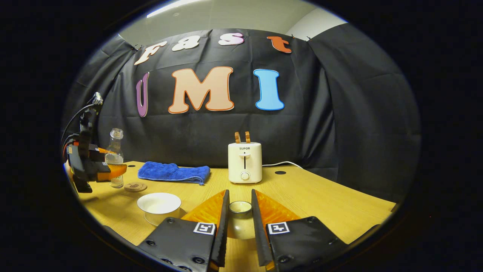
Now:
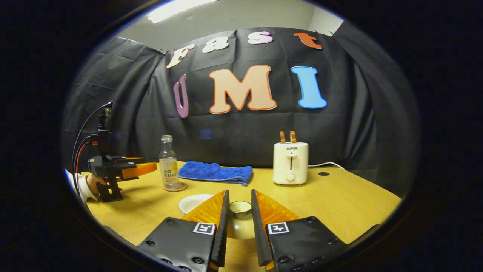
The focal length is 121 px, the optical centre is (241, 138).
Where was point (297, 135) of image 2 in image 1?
[252, 135]
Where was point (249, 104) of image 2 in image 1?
[207, 104]
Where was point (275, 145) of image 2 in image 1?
[229, 145]
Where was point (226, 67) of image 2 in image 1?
[190, 67]
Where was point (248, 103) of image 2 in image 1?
[206, 104]
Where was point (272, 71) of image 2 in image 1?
[233, 73]
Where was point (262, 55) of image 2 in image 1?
[228, 56]
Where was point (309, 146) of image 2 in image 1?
[263, 146]
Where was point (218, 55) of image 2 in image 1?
[185, 54]
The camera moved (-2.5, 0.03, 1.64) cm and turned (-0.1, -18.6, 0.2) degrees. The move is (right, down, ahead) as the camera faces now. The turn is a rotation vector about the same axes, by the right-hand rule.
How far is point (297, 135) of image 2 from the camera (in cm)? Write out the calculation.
In image 1: (252, 135)
Lens distortion: small
Corrected for the turn = (252, 135) rotated by (0.1, 18.6, -0.2) degrees = (294, 134)
Shift in x = 294 - 297 = -3 px, too small to triangulate
Depth by eye ≈ 61.1 cm
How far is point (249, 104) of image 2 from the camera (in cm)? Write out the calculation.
In image 1: (207, 104)
Lens distortion: too large to triangulate
Depth by eye ≈ 65.8 cm
